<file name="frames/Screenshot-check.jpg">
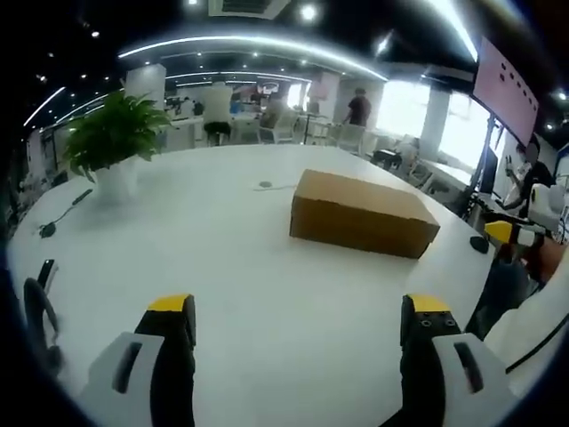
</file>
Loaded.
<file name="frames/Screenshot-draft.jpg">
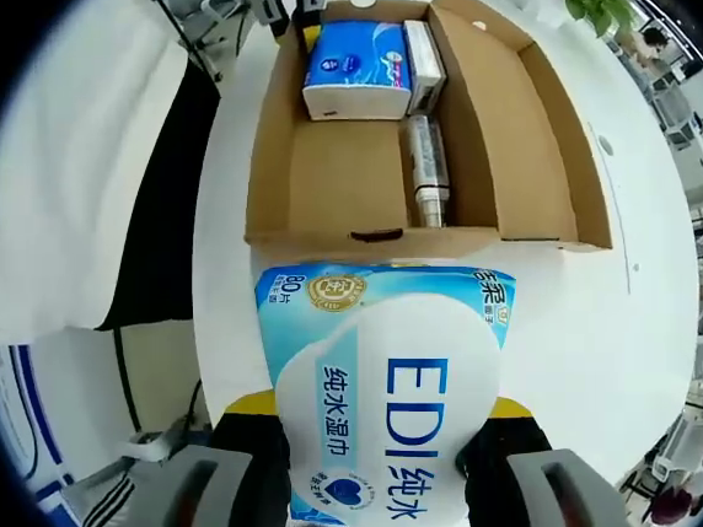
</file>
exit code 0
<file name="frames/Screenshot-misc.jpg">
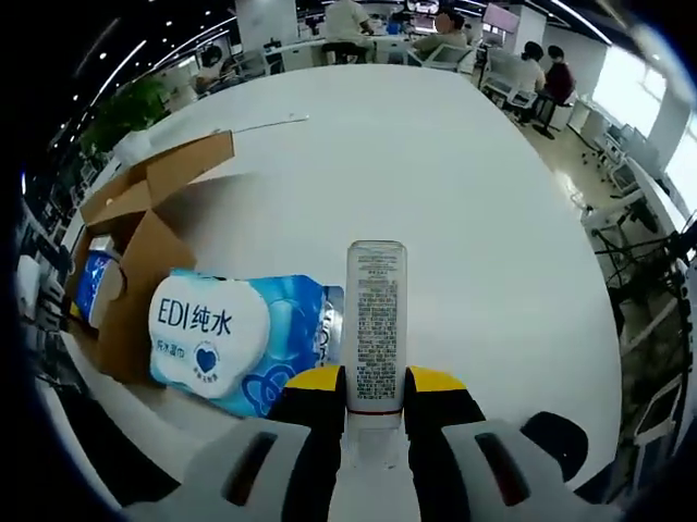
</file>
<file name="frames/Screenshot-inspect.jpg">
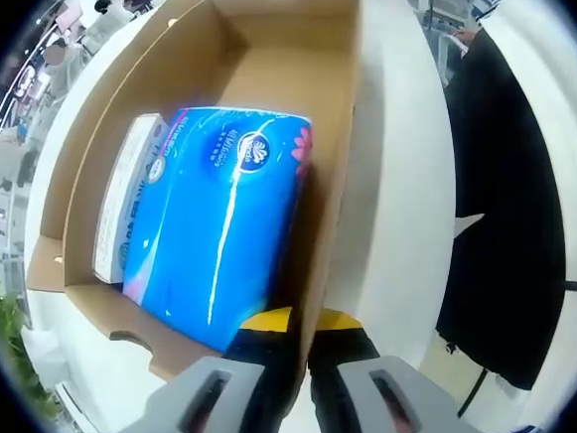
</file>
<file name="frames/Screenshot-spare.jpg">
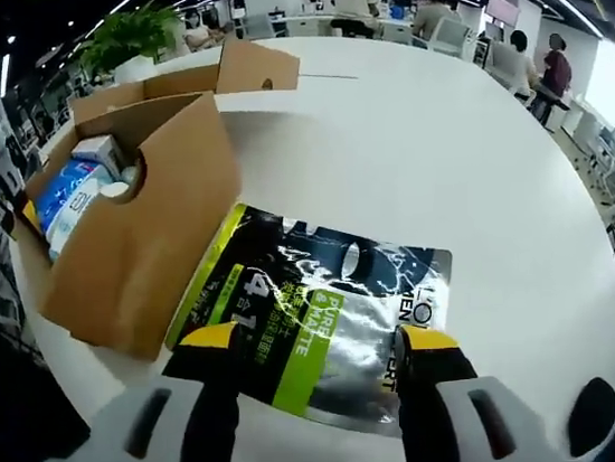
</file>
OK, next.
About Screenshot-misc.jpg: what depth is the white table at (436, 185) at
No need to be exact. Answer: 260 mm
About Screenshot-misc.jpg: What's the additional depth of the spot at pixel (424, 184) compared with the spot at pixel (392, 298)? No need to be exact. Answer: 162 mm
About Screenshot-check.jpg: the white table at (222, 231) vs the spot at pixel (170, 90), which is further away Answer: the spot at pixel (170, 90)
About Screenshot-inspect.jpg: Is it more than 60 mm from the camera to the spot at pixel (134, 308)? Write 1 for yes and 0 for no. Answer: 1
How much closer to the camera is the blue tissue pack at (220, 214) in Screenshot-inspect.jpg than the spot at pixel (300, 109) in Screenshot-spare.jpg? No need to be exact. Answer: 186 mm
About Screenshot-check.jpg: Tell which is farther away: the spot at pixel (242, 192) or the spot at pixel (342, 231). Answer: the spot at pixel (242, 192)
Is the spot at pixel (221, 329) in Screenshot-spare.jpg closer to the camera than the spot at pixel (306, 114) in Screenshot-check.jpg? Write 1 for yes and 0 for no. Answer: 1
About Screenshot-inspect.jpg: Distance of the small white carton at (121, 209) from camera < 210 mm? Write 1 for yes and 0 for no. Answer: 1
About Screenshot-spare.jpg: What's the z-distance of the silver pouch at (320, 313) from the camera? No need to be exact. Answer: 131 mm
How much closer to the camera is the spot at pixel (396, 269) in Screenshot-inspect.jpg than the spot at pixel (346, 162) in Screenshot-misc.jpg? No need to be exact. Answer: 147 mm
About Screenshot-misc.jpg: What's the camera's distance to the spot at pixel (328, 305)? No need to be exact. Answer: 164 mm
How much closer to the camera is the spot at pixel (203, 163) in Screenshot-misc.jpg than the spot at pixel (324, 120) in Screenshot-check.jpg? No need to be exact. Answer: 3595 mm
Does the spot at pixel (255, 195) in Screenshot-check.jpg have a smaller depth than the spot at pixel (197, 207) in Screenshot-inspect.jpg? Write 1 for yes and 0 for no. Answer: 0
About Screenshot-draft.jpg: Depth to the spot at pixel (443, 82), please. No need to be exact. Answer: 186 mm
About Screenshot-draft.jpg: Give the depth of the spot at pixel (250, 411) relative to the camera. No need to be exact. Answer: 77 mm
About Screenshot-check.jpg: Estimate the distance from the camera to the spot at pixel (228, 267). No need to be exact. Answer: 285 mm
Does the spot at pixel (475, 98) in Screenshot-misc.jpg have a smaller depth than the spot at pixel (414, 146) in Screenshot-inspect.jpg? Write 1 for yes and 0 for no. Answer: 0
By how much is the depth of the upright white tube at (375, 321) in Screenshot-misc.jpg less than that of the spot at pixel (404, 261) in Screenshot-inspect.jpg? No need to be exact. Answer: 41 mm
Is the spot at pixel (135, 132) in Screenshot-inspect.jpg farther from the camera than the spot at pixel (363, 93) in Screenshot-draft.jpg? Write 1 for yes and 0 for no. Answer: 0
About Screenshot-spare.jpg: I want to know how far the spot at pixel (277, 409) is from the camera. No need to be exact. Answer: 101 mm
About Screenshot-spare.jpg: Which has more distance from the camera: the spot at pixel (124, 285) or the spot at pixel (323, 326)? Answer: the spot at pixel (323, 326)
